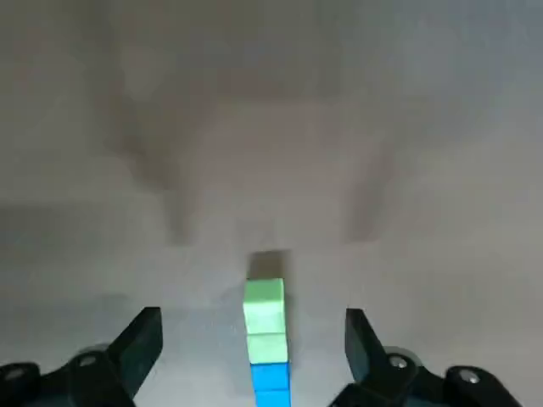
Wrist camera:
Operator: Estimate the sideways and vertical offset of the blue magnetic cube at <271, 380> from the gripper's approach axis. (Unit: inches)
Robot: Right by 0.3 inches, down by 1.8 inches.
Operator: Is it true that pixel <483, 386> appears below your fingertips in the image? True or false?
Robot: True.
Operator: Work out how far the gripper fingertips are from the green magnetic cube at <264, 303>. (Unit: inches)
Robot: 0.3 inches.
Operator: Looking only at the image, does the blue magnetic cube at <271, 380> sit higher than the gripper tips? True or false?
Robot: False.
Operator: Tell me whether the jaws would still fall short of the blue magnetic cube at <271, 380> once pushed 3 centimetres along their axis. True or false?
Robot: False.
